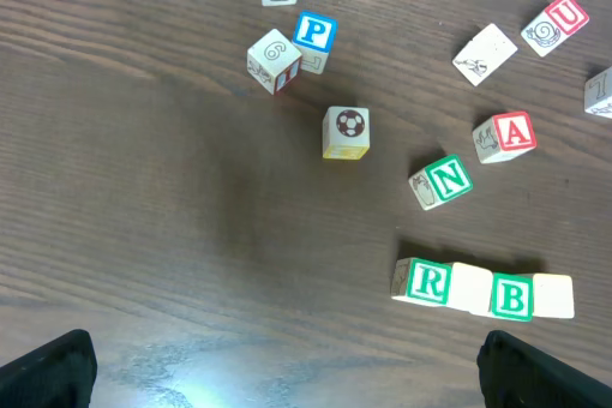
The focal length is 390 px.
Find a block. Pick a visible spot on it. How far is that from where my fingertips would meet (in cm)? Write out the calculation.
Where the fingertips would meet: pixel (279, 354), depth ≈ 9.5 cm
Block: pixel (490, 48), depth ≈ 30.7 cm
Forward = object depth - fingertip depth = 30.7 - 9.5 = 21.2 cm
Right of the fingertips ≈ 16.5 cm
Down from the fingertips ≈ -16.7 cm
Straight-line distance = √(forward² + right² + down²) = √(21.2² + 16.5² + (-16.7)²) = 31.6 cm
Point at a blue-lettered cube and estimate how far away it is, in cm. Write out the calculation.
Pixel: (317, 28)
Edges: (293, 36), (331, 48)
Size in the image = √((331 - 293)² + (48 - 36)²) = 40 px
True size ≈ 3.0 cm
Distance from the camera = focal length × true size / size in the image = 390 × 3.0 / 40 = 29.2 cm
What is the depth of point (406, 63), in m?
0.33
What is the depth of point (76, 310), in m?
0.27
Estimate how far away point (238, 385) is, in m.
0.27
